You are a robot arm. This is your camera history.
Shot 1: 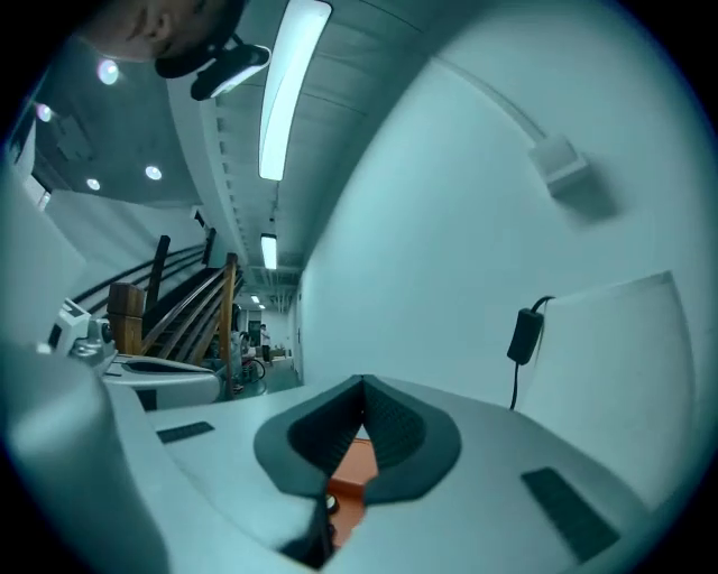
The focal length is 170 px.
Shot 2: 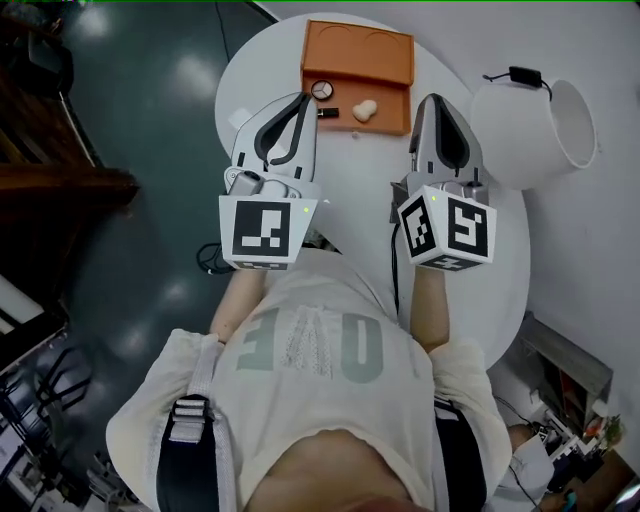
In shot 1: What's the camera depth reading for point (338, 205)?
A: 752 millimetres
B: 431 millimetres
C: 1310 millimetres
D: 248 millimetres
C
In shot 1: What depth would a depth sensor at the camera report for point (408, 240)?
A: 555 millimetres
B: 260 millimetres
A
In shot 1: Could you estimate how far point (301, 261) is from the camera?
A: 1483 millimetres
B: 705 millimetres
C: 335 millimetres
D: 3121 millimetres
D
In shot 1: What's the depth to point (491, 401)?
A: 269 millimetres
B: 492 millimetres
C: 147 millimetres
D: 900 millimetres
A
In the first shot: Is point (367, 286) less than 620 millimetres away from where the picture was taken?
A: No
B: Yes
A
